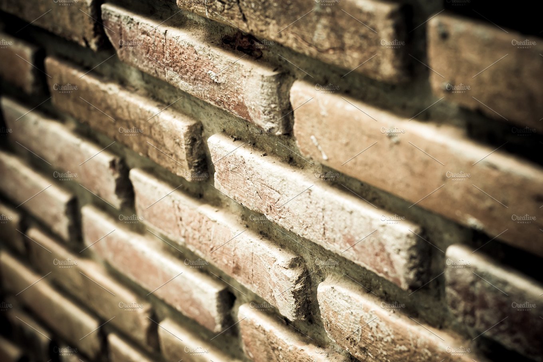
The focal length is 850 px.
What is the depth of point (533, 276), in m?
0.519
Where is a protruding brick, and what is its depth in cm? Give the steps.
Pixel: (320, 212)
Opposite edges: (207, 142), (424, 271)
Size in the image = sqrt((424 - 207)**2 + (271 - 142)**2) = 252 px
Physical size ~ 18.0 cm
Depth = focal length * physical size / size in the image = 850 * 18.0 / 252 = 60.7 cm
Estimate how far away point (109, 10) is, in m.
0.719
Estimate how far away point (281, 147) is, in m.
0.637
